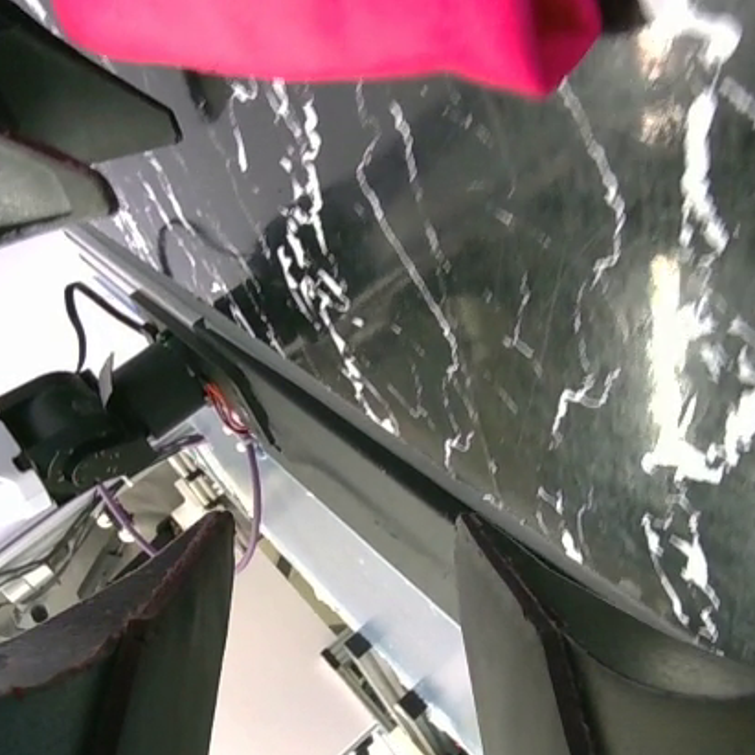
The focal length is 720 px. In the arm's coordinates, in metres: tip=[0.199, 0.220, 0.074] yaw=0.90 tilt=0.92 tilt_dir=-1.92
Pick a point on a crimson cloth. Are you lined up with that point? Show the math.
Crimson cloth: at (509, 35)
Where the gripper would land if lowered straight down: (573, 344)
Offset right in the picture: about -0.022 m
Offset up in the picture: about 0.076 m
Picture right, in the arm's axes = (cos(yaw), sin(yaw)) = (cos(0.90), sin(0.90)) = (0.622, 0.783)
Picture up, in the arm's axes = (-sin(yaw), cos(yaw)) = (-0.783, 0.622)
Move = offset right * picture right + offset up * picture up = -0.022 * (0.622, 0.783) + 0.076 * (-0.783, 0.622) = (-0.073, 0.030) m
New position = tip + move = (0.199, 0.220) + (-0.073, 0.030) = (0.126, 0.250) m
Length of the move = sqrt((-0.073)^2 + 0.030^2) = 0.079 m
Lined up (within 0.02 m)? 0.079 >= 0.02, so no
